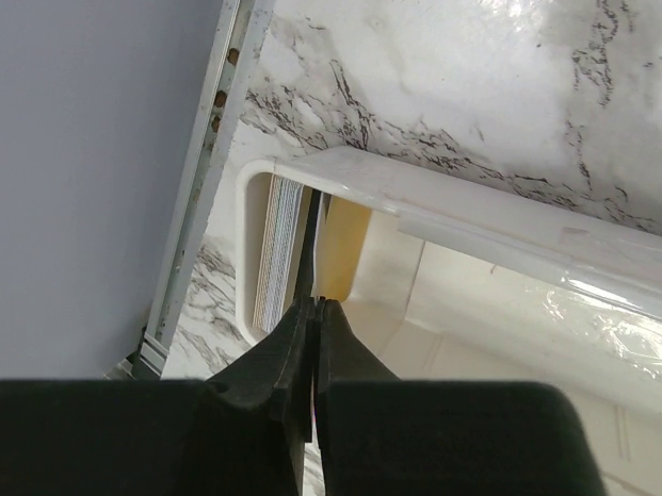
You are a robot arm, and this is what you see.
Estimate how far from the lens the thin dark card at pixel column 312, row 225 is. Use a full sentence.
In this image, the depth of the thin dark card at pixel column 312, row 225 is roughly 17.3 cm.
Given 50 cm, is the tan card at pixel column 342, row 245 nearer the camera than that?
yes
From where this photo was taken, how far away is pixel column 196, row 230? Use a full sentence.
Measured from the camera, pixel column 196, row 230 is 30.9 cm away.
